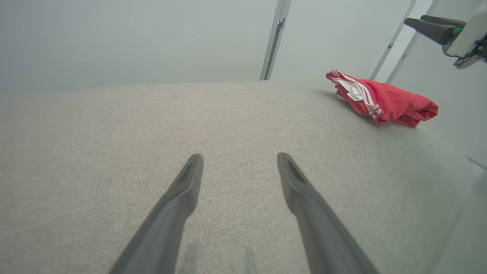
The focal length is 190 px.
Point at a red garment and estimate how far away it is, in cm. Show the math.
Pixel: (381, 101)
Opposite edges: (337, 90), (431, 118)
Span in pixels = sqrt((431 - 337)^2 + (118 - 90)^2) = 98 px
Real span: about 22.2 cm
Depth = focal length * real span / span in pixels = 190 * 22.2 / 98 = 43.0 cm
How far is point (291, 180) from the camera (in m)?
0.082
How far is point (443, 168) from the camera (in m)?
0.341
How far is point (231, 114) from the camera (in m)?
0.309
